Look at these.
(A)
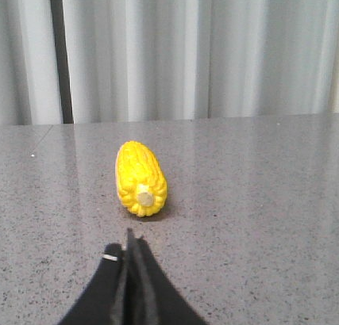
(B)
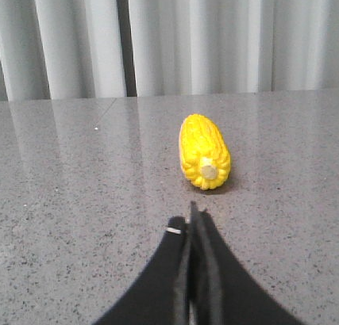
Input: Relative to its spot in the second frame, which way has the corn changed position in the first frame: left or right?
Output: left
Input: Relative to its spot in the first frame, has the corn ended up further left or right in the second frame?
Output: right
